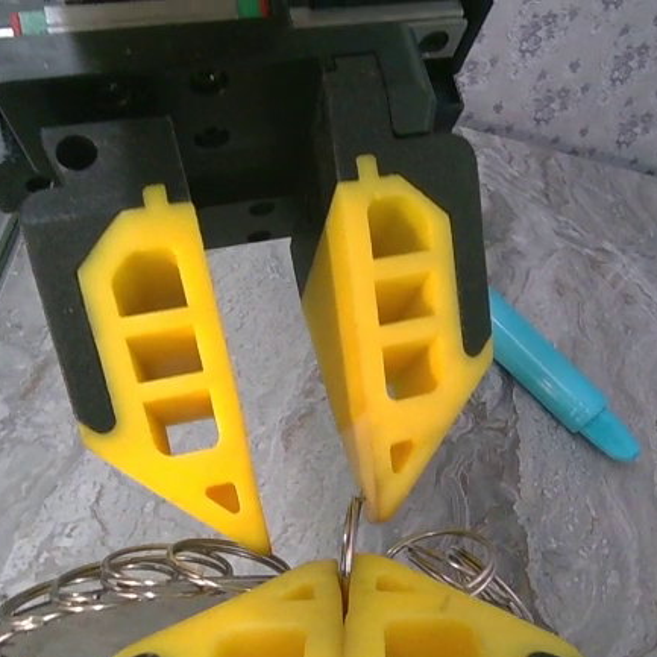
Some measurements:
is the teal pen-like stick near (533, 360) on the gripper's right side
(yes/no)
yes

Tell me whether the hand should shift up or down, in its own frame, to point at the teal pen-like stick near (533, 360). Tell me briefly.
Move the gripper down.

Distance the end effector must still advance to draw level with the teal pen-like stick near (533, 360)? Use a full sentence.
Depth-wise, along the approach, the teal pen-like stick near (533, 360) lies in front of the fingers by 284 millimetres.

